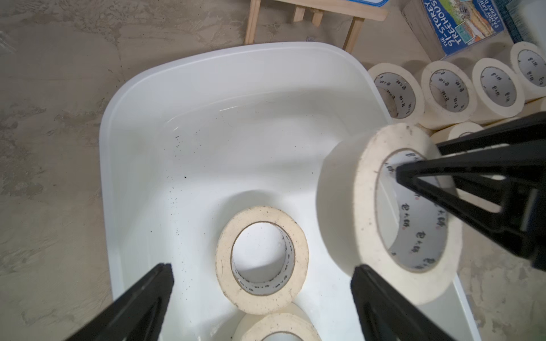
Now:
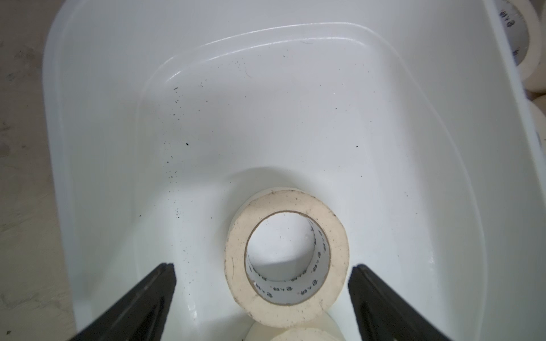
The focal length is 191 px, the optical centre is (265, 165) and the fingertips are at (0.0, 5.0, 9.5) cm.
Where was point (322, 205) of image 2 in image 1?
[286, 215]
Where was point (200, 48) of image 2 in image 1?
[196, 109]
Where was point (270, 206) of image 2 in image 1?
[248, 218]
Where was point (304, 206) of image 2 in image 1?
[273, 217]
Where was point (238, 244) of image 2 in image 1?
[226, 248]
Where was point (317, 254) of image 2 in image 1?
[287, 256]
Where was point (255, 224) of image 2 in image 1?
[238, 233]
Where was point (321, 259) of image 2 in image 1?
[290, 259]
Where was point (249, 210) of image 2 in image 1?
[233, 222]
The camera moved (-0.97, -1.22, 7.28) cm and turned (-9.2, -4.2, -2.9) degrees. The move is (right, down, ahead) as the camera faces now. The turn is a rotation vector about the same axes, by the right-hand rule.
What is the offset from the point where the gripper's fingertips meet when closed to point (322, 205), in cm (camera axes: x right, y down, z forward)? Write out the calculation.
Match in image 1: (286, 215)
Lens distortion: small
Without the rotation = (286, 215) rotated by (9.2, 4.2, 2.9) degrees = (298, 185)
Shift in x = 298 - 322 = -24 px
Pixels from centre = 298 - 265 = 33 px
Depth = (focal length * move right - pixels from centre * move ahead) / shift = (191 * (-0.97) - 33 * 7.28) / (-24) = (-185.27 - 240.24) / (-24) = -425.51 / (-24) = 17.7 cm
Right of the camera ~ 5.3 cm
Down from the camera ~ 3.4 cm
From the fingertips = (right, down, depth) - fingertips = (5.3, 3.4, 17.7) - (0.0, 5.0, 9.5) = (5.3, -1.6, 8.2) cm
Between the fingers? no
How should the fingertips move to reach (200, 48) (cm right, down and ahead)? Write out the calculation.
Match in image 1: (196, 109)
Lens distortion: small
Without the rotation = (196, 109) rotated by (9.2, 4.2, 2.9) degrees = (211, 72)
Shift in y = 72 - 48 = 24 px
Pixels from centre = 72 - 165 = -93 px
Depth = (focal length * move down - pixels from centre * move ahead) / shift = (191 * (-1.22) - (-93) * 7.28) / 24 = (-233.02 - (-677.04)) / 24 = 444.02 / 24 = 18.5 cm
Right of the camera ~ -6.2 cm
Down from the camera ~ -10.6 cm
From the fingertips = (right, down, depth) - fingertips = (-6.2, -10.6, 18.5) - (0.0, 5.0, 9.5) = (-6.2, -15.6, 9.0) cm
Between the fingers? no
